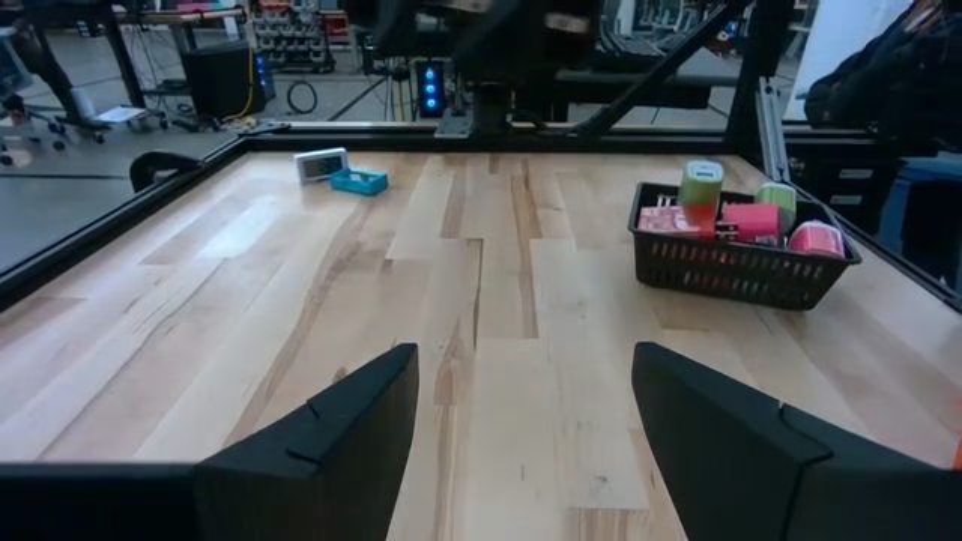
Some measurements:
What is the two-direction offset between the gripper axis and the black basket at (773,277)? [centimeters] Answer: Go 20.1 cm right and 6.7 cm down.
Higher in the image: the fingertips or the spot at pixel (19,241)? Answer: In the image, the spot at pixel (19,241) appears higher than the fingertips.
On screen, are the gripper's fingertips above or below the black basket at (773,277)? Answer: The gripper's fingertips appear below the black basket at (773,277) in the photo.
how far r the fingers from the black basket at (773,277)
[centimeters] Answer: 31.9 cm, roughly.
